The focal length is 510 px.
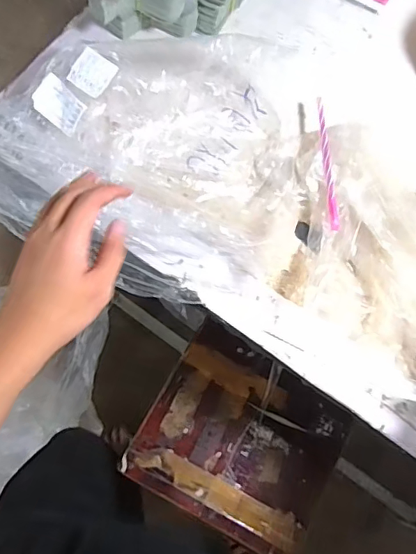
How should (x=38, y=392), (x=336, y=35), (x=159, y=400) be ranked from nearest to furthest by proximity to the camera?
(x=336, y=35) < (x=159, y=400) < (x=38, y=392)

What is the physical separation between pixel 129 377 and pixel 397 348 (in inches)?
37.18

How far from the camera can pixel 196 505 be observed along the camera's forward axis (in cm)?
80.0

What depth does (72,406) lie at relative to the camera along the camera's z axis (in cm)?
133.0

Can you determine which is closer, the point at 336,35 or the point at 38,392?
the point at 336,35

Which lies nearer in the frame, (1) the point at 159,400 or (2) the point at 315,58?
(2) the point at 315,58

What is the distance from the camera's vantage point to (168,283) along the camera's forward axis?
1.830 feet

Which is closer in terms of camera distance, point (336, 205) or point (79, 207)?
point (79, 207)

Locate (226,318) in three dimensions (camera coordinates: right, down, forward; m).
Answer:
(0.020, 0.046, 0.573)

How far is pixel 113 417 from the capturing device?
1.357m

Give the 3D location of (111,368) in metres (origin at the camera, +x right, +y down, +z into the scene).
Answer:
(-0.259, 0.241, 1.386)

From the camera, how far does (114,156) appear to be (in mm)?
594

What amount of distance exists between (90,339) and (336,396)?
845 mm

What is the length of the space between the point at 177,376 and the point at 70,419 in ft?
1.950

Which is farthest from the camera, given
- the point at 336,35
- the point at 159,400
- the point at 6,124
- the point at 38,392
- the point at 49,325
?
the point at 38,392

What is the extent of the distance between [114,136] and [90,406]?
0.920 meters

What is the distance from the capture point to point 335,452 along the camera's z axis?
0.836 metres

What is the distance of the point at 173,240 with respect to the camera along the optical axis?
0.572m

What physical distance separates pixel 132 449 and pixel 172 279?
382mm

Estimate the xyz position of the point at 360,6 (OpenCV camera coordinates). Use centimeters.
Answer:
(21.7, -38.5, 69.4)

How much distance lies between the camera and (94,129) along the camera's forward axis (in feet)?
1.961

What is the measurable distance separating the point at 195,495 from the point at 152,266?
416mm

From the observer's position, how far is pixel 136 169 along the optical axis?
60.0cm
